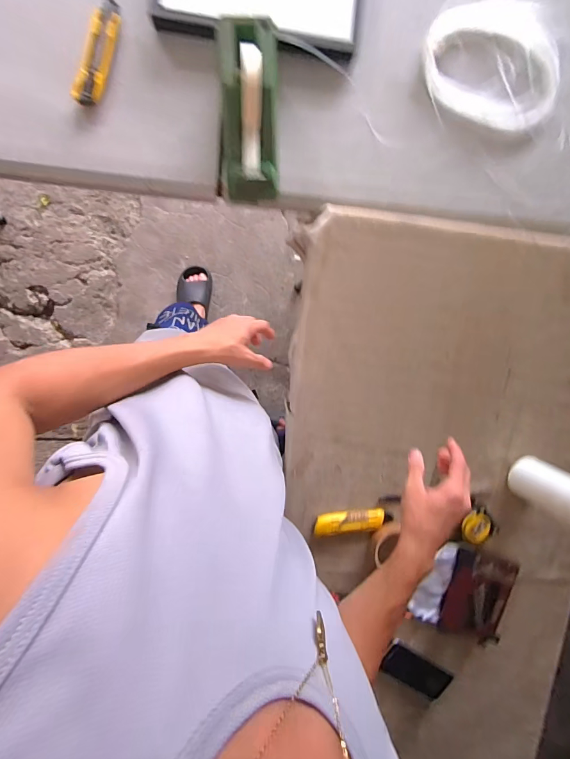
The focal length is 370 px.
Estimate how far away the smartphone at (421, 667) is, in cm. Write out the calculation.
Edges: (385, 654), (445, 690)
Actual size parallel to the image plane ≈ 13.7 cm
Size in pixels = √((445 - 385)² + (690 - 654)²) = 70 px
Distance = focal length · actual size / size in pixels = 370 · 13.7 / 70 = 72.4 cm
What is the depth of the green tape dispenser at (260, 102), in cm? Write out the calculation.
Edges: (246, 17), (249, 203)
Actual size parallel to the image plane ≈ 26.1 cm
Size in pixels = √((249 - 246)² + (203 - 17)²) = 186 px
Distance = focal length · actual size / size in pixels = 370 · 26.1 / 186 = 51.9 cm
